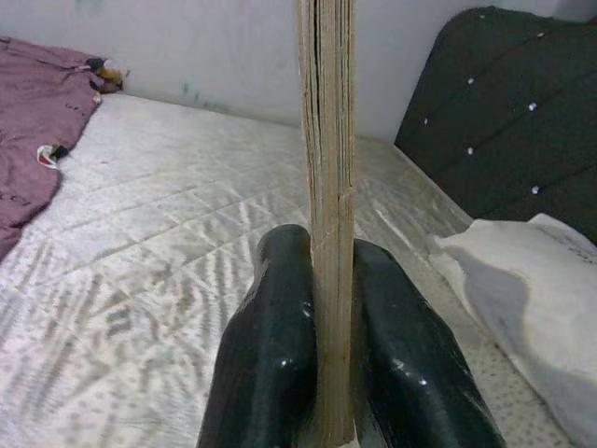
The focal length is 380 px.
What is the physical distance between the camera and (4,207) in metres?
0.645

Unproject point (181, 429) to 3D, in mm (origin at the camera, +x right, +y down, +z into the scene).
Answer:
(-140, 239, 438)

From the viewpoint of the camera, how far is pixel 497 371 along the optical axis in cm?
66.6

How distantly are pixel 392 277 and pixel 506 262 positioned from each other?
0.775 metres

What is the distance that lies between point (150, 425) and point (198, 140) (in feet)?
2.757

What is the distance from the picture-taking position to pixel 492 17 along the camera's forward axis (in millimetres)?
1223

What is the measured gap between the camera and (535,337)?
0.633 meters

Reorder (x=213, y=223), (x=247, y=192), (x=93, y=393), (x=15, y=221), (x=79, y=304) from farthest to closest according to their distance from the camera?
(x=247, y=192), (x=213, y=223), (x=15, y=221), (x=79, y=304), (x=93, y=393)

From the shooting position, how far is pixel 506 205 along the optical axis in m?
1.059

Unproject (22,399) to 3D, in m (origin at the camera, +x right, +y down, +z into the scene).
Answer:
(-0.312, 0.196, 0.423)

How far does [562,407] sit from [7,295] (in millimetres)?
829

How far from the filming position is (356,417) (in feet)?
0.241

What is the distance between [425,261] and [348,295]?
88.3 centimetres

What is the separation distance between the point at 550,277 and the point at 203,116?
1.097 metres

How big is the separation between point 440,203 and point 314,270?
48.27 inches

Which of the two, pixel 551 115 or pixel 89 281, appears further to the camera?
pixel 551 115

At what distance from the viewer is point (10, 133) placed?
834 mm

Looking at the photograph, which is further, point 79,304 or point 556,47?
point 556,47

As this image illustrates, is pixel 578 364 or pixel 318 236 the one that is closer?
pixel 318 236

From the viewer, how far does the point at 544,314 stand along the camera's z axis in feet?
2.094

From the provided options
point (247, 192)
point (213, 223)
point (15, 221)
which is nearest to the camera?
point (15, 221)

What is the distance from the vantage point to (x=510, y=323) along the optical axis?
67.8 centimetres

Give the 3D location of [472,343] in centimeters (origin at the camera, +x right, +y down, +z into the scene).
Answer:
(31.9, 22.6, 70.8)
